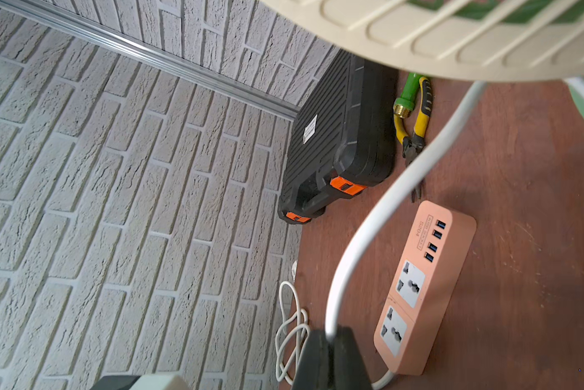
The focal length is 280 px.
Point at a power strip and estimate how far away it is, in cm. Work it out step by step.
Position in the image: (422, 287)
Opposite edges: (391, 371), (450, 209)
Size in the image = sqrt((450 - 391)**2 + (371 - 209)**2) = 172 px
True size ~ 15.8 cm
Depth = focal length * true size / size in the image = 280 * 15.8 / 172 = 25.7 cm
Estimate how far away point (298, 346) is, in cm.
55.6
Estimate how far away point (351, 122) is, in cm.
41.1
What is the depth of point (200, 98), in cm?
75.9
